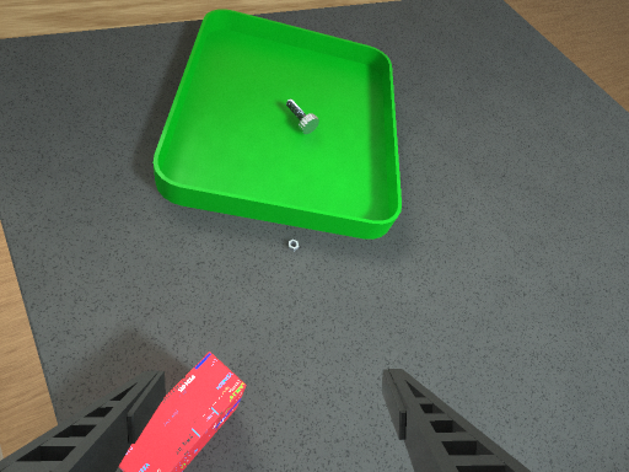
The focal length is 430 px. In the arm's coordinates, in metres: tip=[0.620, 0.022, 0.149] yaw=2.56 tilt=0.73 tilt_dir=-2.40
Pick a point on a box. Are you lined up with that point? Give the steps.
Box: at (186, 418)
Spot straight below the gripper: (229, 453)
Offset right in the picture ≈ -0.031 m
Offset up in the picture ≈ 0.011 m
Picture right, in the arm's axes = (cos(yaw), sin(yaw)) = (cos(2.56), sin(2.56)) = (-0.836, 0.549)
Picture up, in the arm's axes = (-sin(yaw), cos(yaw)) = (-0.549, -0.836)
Move = offset right × picture right + offset up × picture up = -0.031 × (-0.836, 0.549) + 0.011 × (-0.549, -0.836) = (0.020, -0.026) m
Goal = tip + move = (0.620, 0.022) + (0.020, -0.026) = (0.640, -0.004) m
Distance to move = √(0.020² + (-0.026)²) = 0.033 m
Lined up (within 0.02 m)? 0.033 ≥ 0.02, so no
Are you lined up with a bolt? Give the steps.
Bolt: at (307, 122)
Spot straight below the gripper: (229, 453)
Offset right in the picture ≈ 0.055 m
Offset up in the picture ≈ 0.337 m
Picture right, in the arm's axes = (cos(yaw), sin(yaw)) = (cos(2.56), sin(2.56)) = (-0.836, 0.549)
Picture up, in the arm's axes = (-sin(yaw), cos(yaw)) = (-0.549, -0.836)
Move = offset right × picture right + offset up × picture up = 0.055 × (-0.836, 0.549) + 0.337 × (-0.549, -0.836) = (-0.231, -0.252) m
Goal = tip + move = (0.620, 0.022) + (-0.231, -0.252) = (0.389, -0.230) m
Distance to move = √((-0.231)² + (-0.252)²) = 0.342 m
Lined up (within 0.02 m)? 0.342 ≥ 0.02, so no
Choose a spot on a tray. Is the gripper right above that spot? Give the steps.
Tray: at (265, 140)
Spot straight below the gripper: (229, 453)
Offset right in the picture ≈ 0.011 m
Offset up in the picture ≈ 0.318 m
Picture right, in the arm's axes = (cos(yaw), sin(yaw)) = (cos(2.56), sin(2.56)) = (-0.836, 0.549)
Picture up, in the arm's axes = (-sin(yaw), cos(yaw)) = (-0.549, -0.836)
Move = offset right × picture right + offset up × picture up = 0.011 × (-0.836, 0.549) + 0.318 × (-0.549, -0.836) = (-0.184, -0.260) m
Goal = tip + move = (0.620, 0.022) + (-0.184, -0.260) = (0.436, -0.238) m
Distance to move = √((-0.184)² + (-0.260)²) = 0.319 m
Lined up (within 0.02 m)? 0.319 ≥ 0.02, so no
